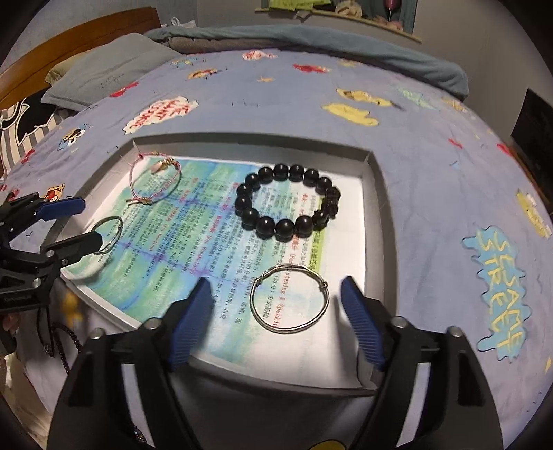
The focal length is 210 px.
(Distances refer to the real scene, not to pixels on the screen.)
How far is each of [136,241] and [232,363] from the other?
0.130 m

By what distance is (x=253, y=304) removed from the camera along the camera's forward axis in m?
0.127

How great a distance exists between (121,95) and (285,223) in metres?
0.722

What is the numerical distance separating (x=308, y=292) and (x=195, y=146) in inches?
7.55

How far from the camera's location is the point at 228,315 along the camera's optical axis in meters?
0.123

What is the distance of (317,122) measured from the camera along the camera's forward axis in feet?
0.907

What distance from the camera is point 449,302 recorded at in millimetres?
116

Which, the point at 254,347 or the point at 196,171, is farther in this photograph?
the point at 196,171

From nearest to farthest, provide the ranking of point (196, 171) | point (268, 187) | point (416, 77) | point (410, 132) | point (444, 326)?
point (444, 326), point (268, 187), point (196, 171), point (410, 132), point (416, 77)

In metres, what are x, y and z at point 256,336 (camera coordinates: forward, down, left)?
(0.115, 0.065, 0.010)

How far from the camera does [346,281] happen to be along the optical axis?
107 millimetres

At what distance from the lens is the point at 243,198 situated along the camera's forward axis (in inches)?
6.71

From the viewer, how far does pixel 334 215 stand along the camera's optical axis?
0.163 metres

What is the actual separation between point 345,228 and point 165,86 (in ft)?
2.105

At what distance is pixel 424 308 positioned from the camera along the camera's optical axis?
0.116m

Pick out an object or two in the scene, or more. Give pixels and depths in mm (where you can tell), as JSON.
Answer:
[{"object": "dark bead chain", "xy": [63, 358]}, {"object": "shallow grey tray", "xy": [378, 194], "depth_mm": 149}, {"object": "pink cord bracelet", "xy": [154, 183]}, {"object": "black bead bracelet", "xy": [287, 203]}]

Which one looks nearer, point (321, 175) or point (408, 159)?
point (321, 175)

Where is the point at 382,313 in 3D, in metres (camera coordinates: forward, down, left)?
(0.077, 0.037, -0.046)
